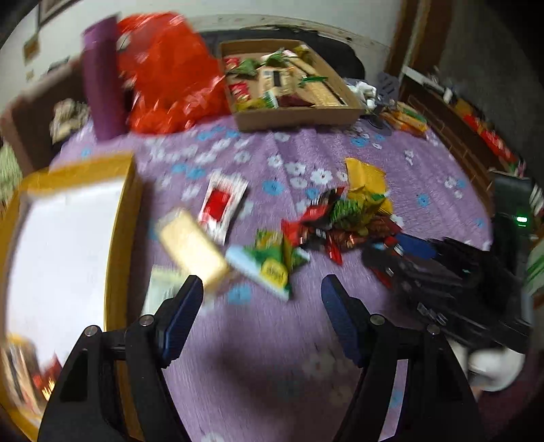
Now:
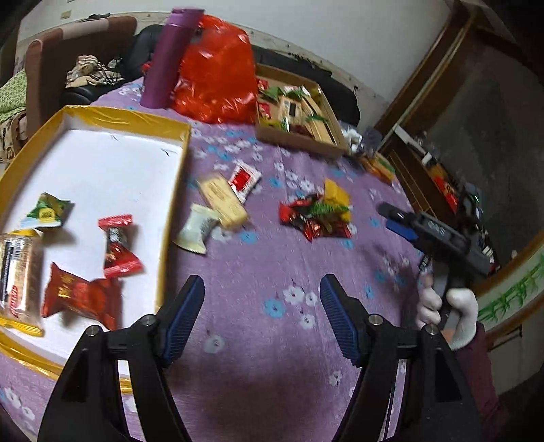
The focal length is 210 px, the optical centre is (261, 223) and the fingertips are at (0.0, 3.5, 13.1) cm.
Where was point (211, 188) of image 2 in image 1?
[174, 236]
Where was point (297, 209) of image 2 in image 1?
[309, 224]
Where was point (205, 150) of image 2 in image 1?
[169, 174]
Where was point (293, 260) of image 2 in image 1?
[314, 308]
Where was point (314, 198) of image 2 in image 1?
[332, 197]
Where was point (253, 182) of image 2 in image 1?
[235, 202]
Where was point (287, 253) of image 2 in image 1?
[303, 302]
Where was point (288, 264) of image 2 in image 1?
[306, 320]
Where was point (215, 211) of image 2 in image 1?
[182, 272]
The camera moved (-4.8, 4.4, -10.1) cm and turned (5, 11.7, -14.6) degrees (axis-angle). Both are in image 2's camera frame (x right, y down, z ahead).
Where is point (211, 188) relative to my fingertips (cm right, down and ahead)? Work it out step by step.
Match in image 1: (174, 236)
Lens distortion: small
Corrected for the turn = (174, 236) rotated by (-5, -11.7, 14.6) degrees = (115, 226)
Disparity in x = 115 - 211 = -96 px
Pixels from centre = 115 - 261 = -146 px
Depth = (focal length × move right - pixels from centre × move ahead) / disparity = (210 × (-4.8) - (-146) × (-10.1)) / (-96) = (-1008 - 1474.6) / (-96) = -2482.6 / (-96) = 25.9 cm
Right of the camera ≈ -6.3 cm
Down from the camera ≈ -4.3 cm
From the fingertips = (right, down, depth) - fingertips = (-6.3, -4.3, 25.9) - (0.0, 3.5, 13.1) = (-6.3, -7.8, 12.8) cm
Is that point where the fingertips would close? no
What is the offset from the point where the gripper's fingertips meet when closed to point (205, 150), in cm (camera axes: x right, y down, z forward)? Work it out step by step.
Match in image 1: (169, 174)
Lens distortion: small
Corrected for the turn = (169, 174) rotated by (-5, -11.7, 14.6) degrees = (131, 159)
Disparity in x = 131 - 205 = -74 px
Pixels from centre = 131 - 261 = -130 px
Depth = (focal length × move right - pixels from centre × move ahead) / disparity = (210 × (-4.8) - (-130) × (-10.1)) / (-74) = (-1008 - 1313) / (-74) = -2321 / (-74) = 31.4 cm
Right of the camera ≈ -9.1 cm
Down from the camera ≈ -11.6 cm
From the fingertips = (right, down, depth) - fingertips = (-9.1, -11.6, 31.4) - (0.0, 3.5, 13.1) = (-9.1, -15.1, 18.3) cm
Is that point where the fingertips would close? no
